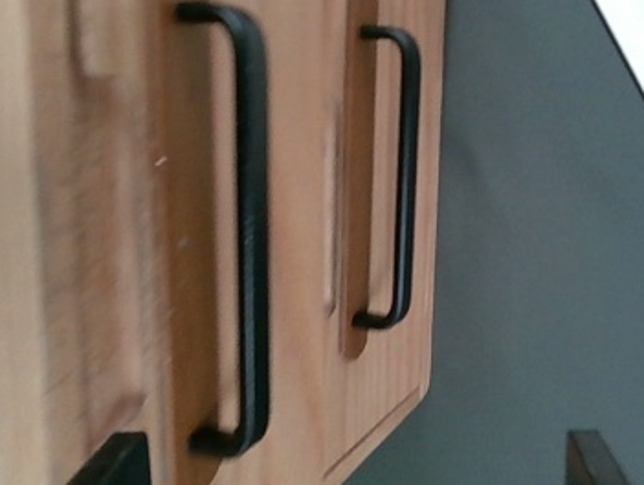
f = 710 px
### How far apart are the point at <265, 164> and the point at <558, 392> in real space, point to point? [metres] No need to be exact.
0.33 metres

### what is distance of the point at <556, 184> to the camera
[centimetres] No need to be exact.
46 centimetres

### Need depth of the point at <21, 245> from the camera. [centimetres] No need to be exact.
22 centimetres

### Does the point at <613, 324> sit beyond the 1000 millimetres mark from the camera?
no

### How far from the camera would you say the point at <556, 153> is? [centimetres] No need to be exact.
46 centimetres

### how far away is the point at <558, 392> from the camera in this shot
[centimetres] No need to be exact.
49 centimetres

